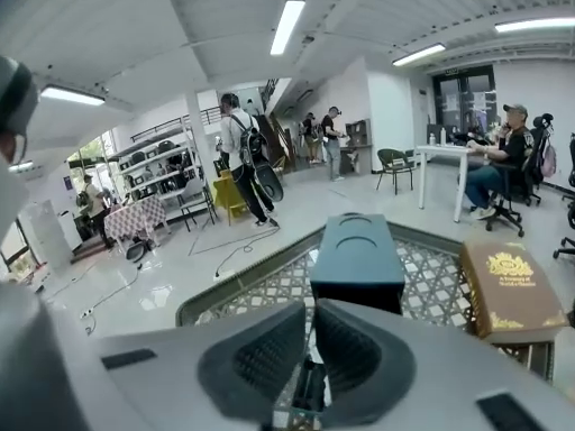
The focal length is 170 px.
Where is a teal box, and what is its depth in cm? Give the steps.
Position in the image: (357, 250)
Edge pixels: (317, 251), (403, 266)
Span in pixels = √((403 - 317)² + (266 - 251)²) = 87 px
Physical span ≈ 15.5 cm
Depth = focal length · physical span / span in pixels = 170 · 15.5 / 87 = 30.3 cm
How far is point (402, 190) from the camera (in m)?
2.596
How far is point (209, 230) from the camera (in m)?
2.443
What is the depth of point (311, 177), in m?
4.473
